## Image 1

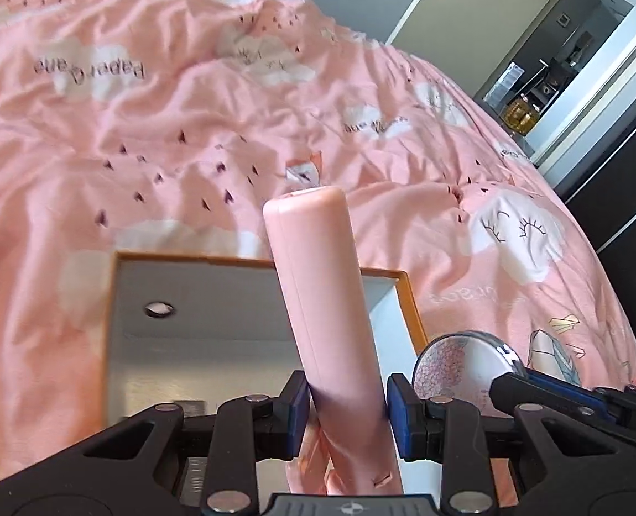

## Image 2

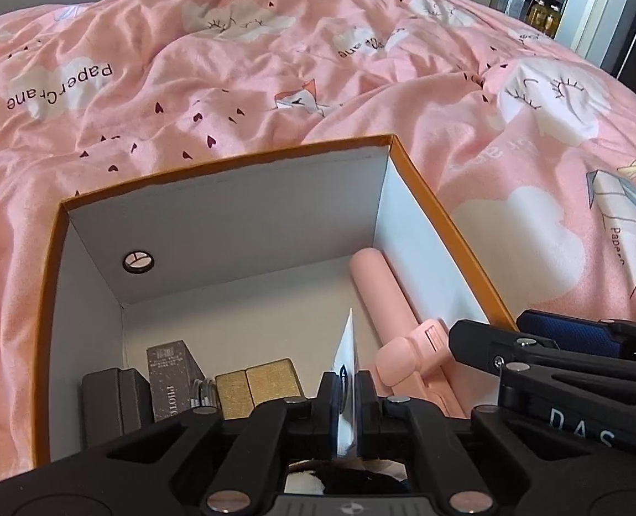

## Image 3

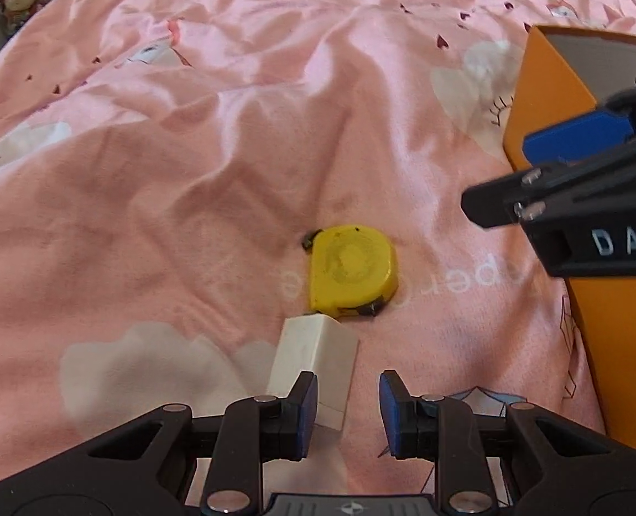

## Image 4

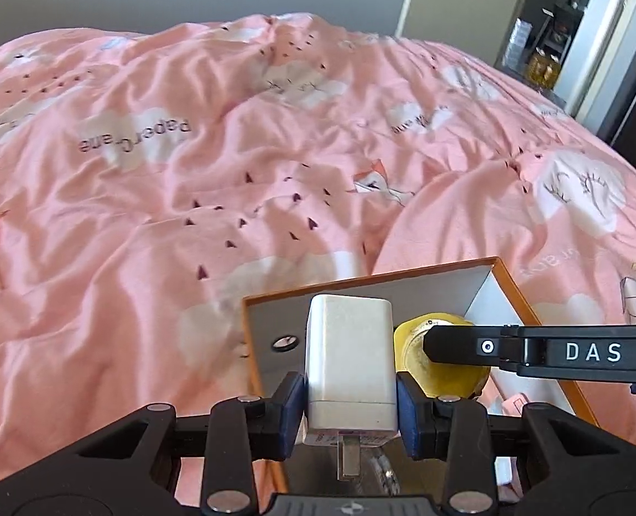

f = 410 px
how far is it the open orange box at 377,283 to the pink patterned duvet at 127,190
35.2 cm

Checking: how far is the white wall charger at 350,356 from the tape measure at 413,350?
7.0 cm

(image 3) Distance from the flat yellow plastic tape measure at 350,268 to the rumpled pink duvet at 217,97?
15.9 cm

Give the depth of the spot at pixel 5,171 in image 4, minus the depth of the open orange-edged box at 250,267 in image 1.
16.9 cm

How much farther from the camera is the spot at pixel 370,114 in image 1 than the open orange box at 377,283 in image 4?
44.8 cm

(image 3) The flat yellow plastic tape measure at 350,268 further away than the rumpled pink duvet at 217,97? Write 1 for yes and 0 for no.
0

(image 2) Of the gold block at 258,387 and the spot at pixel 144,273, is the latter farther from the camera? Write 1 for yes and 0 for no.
1

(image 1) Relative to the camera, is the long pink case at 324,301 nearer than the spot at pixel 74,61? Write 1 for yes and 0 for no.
1

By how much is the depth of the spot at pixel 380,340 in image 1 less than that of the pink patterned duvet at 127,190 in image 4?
13.5 cm

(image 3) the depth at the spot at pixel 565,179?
9.3 cm

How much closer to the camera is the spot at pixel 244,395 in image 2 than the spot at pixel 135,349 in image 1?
10.8 cm

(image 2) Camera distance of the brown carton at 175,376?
21.1 cm

